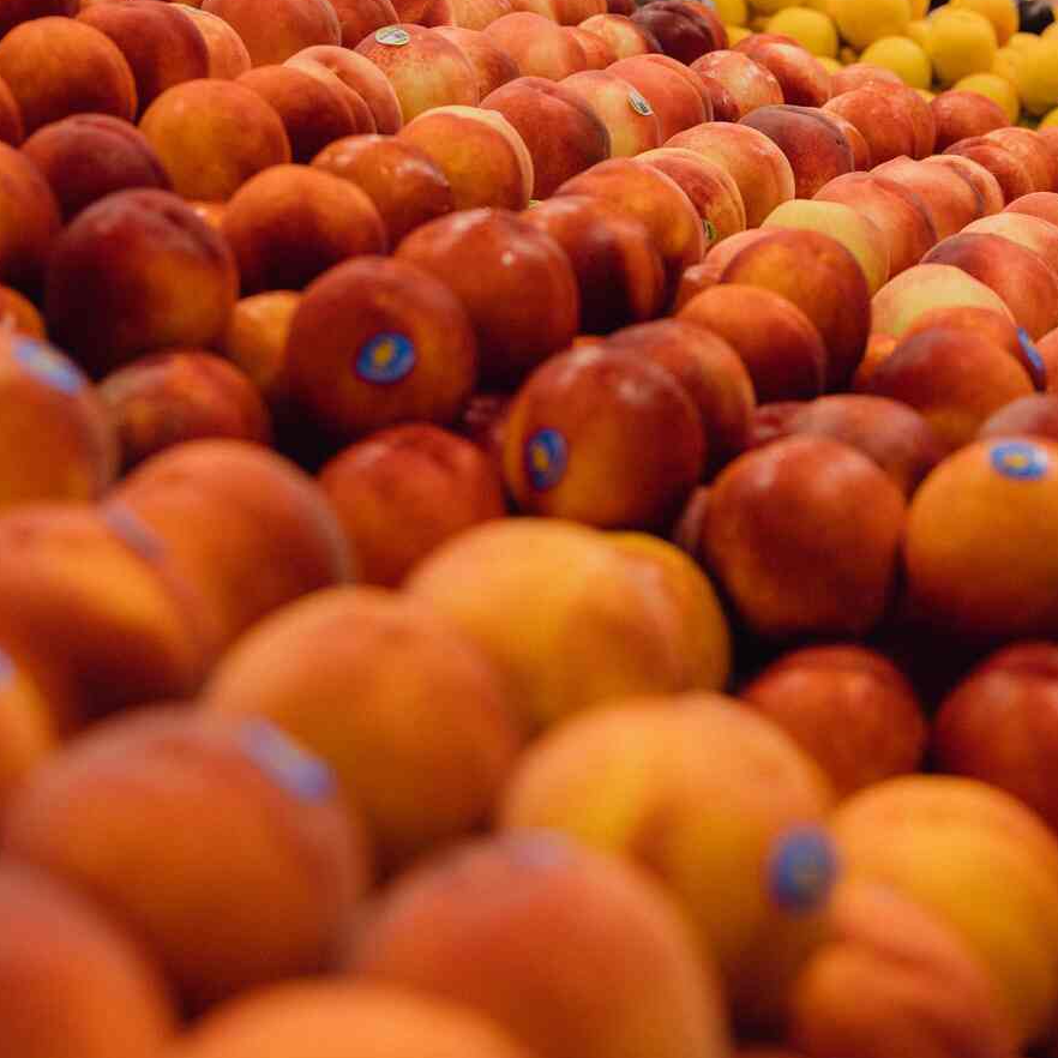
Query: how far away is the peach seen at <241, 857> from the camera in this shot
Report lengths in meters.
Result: Depth: 0.564 m.
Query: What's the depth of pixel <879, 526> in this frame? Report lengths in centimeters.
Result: Its depth is about 68.1 cm.
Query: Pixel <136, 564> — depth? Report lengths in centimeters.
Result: The camera is 59.9 cm from pixel <136, 564>.
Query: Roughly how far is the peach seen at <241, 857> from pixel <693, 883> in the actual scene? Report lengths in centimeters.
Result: That's roughly 9.2 cm.
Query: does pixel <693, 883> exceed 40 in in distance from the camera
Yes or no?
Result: No.
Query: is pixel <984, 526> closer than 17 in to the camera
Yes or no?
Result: No.
